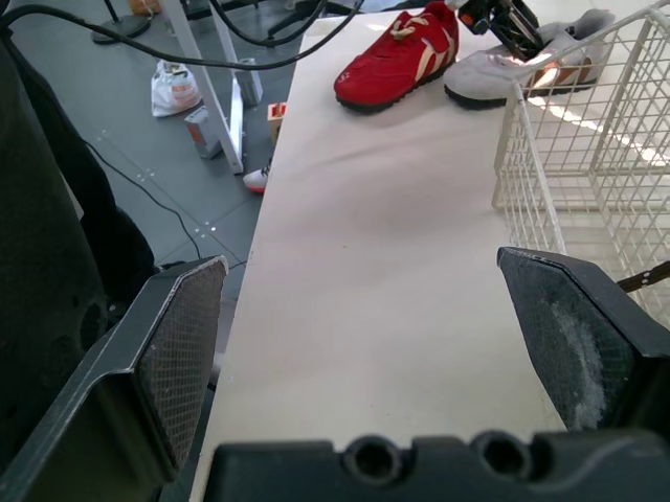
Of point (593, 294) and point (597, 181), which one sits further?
point (597, 181)

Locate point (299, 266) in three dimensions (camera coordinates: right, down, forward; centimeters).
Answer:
(-2.6, 1.4, 32.1)

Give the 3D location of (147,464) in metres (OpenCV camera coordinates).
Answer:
(-0.031, 0.036, 0.067)

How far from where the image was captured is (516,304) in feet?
0.31

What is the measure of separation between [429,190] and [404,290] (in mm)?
108

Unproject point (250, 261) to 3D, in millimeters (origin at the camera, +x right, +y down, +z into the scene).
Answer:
(-66, 11, 332)

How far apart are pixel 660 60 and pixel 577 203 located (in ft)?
0.38

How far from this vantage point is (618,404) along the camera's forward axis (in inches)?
2.43

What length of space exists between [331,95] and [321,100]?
0.049 feet

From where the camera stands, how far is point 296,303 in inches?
11.76

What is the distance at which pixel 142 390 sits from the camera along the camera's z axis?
0.06m

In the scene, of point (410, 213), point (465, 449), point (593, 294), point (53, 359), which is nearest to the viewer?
point (465, 449)

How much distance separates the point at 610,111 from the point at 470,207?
115 mm

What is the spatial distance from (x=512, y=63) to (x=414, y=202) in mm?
177

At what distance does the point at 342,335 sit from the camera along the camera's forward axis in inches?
10.89

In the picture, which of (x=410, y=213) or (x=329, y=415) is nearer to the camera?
(x=329, y=415)

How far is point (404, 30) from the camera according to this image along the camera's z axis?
422 millimetres

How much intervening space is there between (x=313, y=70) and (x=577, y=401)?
525mm

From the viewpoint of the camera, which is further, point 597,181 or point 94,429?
point 597,181

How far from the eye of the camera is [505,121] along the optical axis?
271 millimetres

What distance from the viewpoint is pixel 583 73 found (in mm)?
377

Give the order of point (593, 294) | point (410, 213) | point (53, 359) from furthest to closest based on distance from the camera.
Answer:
point (410, 213) > point (53, 359) > point (593, 294)

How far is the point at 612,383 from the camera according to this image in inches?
2.45
